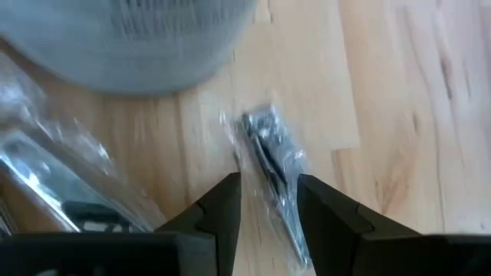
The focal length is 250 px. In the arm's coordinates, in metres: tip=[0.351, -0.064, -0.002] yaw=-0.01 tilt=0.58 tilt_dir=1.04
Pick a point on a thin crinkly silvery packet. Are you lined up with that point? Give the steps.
Thin crinkly silvery packet: pixel (270, 156)
Going straight down, the gripper lands at: (260, 180)
Gap right in the image ≈ 0.005 m
Gap up in the image ≈ 0.012 m
Image right, in the arm's axes = (cos(yaw), sin(yaw)) = (cos(-0.01), sin(-0.01)) = (1.000, -0.010)
Image up, in the arm's axes = (-sin(yaw), cos(yaw)) = (0.010, 1.000)
Move = gap right × image right + gap up × image up = 0.005 × (1.000, -0.010) + 0.012 × (0.010, 1.000) = (0.005, 0.012) m
Goal = tip + move = (0.351, -0.064) + (0.005, 0.012) = (0.356, -0.052) m
Distance to move = √(0.005² + 0.012²) = 0.013 m
Lined up (within 0.02 m)? 0.013 < 0.02, so yes
